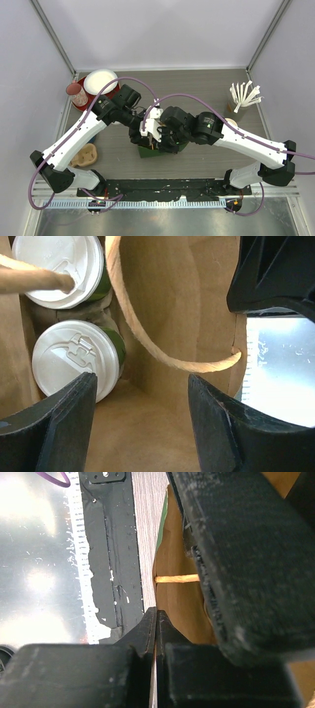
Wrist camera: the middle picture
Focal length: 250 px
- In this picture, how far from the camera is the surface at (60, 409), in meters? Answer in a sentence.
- The camera is 0.090m from the surface at (60, 409).
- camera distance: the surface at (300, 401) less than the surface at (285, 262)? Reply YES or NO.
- NO.
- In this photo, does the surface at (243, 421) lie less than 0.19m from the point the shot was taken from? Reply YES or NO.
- YES.
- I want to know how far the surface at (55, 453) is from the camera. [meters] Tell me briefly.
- Approximately 0.081m.
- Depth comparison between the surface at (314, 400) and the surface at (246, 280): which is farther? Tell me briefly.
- the surface at (314, 400)
